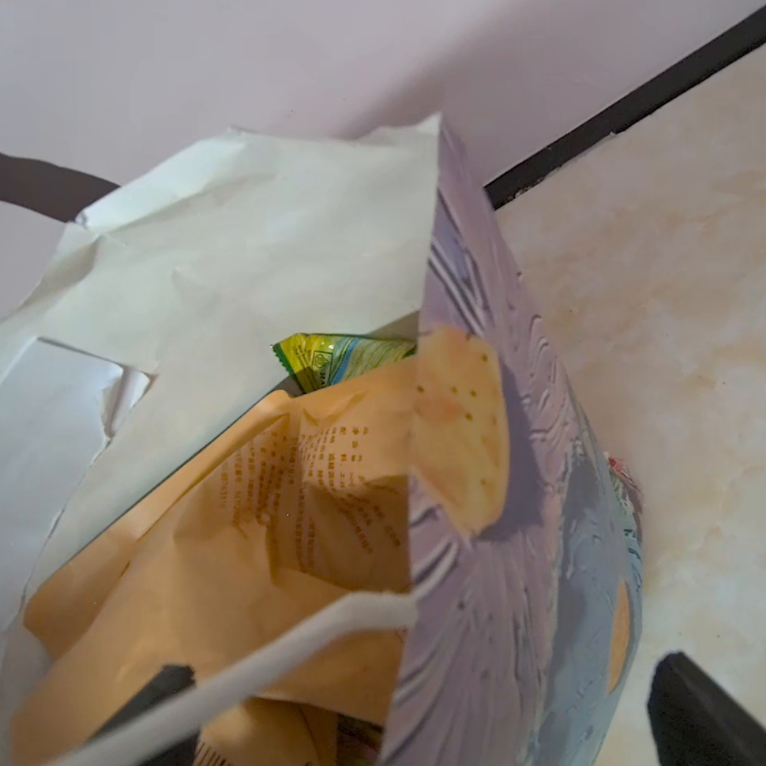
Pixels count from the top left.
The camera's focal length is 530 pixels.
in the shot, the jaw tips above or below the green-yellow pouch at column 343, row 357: Below.
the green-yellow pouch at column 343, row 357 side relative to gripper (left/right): Left.
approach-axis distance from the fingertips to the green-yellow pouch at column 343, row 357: 13 cm.
